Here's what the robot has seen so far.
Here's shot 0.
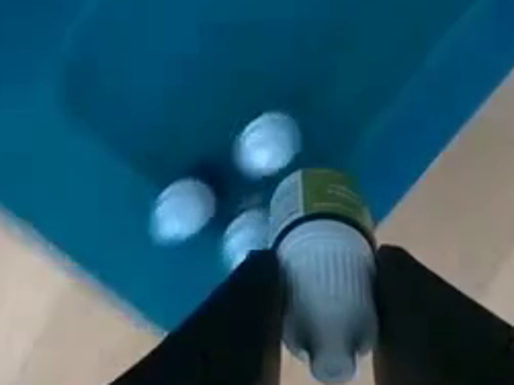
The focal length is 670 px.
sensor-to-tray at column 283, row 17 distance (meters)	0.236
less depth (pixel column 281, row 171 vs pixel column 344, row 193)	pixel column 344, row 193
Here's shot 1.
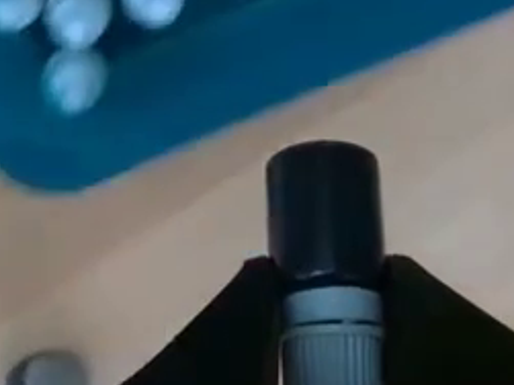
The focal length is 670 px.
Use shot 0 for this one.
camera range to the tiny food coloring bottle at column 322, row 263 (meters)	0.098
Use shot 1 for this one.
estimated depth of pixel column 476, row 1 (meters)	0.196
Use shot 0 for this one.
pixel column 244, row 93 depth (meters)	0.245
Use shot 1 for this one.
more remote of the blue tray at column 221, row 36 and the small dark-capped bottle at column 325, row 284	blue tray
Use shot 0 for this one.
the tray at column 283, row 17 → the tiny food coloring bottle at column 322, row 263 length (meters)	0.155
